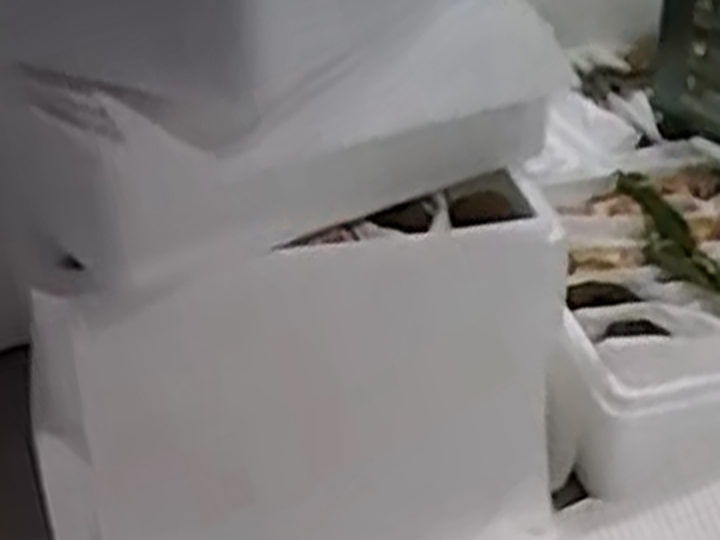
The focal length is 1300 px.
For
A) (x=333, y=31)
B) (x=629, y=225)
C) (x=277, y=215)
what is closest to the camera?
(x=333, y=31)

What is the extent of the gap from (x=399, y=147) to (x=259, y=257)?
98 mm

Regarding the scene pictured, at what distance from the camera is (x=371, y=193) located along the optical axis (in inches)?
28.07

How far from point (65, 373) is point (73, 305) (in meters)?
0.052

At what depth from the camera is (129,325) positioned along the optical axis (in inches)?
26.94

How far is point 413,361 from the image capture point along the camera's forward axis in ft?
2.299

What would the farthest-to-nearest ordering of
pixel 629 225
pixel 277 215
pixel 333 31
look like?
pixel 629 225
pixel 277 215
pixel 333 31

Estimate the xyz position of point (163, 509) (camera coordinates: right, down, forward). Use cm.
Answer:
(-11.3, 13.8, 75.5)

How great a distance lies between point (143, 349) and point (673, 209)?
1.314 ft

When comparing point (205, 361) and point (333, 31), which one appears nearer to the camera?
point (333, 31)

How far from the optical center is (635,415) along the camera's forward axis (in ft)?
2.347

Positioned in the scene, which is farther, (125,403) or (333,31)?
(125,403)

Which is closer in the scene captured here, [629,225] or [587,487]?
[587,487]

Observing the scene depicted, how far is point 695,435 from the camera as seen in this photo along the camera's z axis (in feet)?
2.396

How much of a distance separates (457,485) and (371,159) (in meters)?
0.201

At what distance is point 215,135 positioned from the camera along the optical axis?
0.678 metres

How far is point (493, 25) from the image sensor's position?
795 mm

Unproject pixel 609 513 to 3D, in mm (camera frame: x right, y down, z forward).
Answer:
(143, 140, 732)

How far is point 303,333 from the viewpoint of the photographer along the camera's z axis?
0.712 metres

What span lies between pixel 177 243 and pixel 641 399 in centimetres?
27.1

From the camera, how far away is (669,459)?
731 millimetres

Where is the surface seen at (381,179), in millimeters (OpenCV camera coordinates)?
(12, -48, 704)

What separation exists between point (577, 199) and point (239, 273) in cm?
30.8
